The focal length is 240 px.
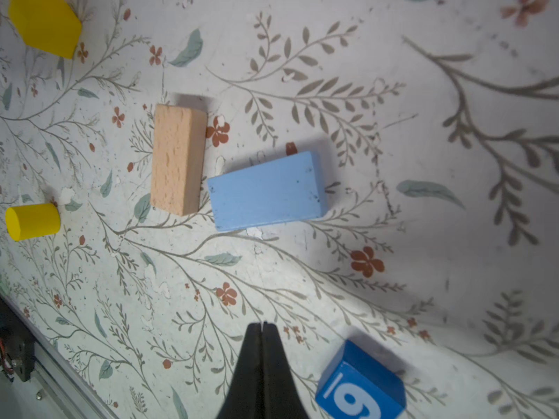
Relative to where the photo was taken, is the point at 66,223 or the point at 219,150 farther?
the point at 66,223

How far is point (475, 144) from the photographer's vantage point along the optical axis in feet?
0.311

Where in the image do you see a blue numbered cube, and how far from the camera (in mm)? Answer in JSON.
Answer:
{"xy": [360, 384], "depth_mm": 111}

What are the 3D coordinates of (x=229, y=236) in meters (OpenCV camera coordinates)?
(-0.032, 0.016, 0.144)

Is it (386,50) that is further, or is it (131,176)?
(131,176)

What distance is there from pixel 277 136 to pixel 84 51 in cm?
18.1

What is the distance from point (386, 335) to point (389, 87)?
0.106 m

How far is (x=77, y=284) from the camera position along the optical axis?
0.223 meters

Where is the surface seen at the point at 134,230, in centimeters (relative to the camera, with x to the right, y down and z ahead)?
(-11.6, 1.5, 17.8)

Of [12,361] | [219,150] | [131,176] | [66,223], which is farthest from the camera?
[12,361]

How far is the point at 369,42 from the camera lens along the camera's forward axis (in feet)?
0.335

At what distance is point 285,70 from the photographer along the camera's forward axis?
0.383 feet

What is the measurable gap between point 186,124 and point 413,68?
4.33 inches

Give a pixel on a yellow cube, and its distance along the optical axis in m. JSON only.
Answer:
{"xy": [45, 27], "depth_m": 0.155}

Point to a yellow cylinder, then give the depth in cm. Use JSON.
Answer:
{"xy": [33, 221], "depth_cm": 20.0}

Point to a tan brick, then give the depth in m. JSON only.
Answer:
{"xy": [177, 159], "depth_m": 0.132}

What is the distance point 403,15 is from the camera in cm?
9.7

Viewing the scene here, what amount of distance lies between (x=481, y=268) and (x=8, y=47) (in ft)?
1.361

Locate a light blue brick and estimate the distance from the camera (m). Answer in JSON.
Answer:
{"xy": [267, 190], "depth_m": 0.114}

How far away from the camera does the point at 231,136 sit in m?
0.134

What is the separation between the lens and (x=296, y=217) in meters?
0.110

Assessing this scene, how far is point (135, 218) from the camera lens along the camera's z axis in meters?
0.176
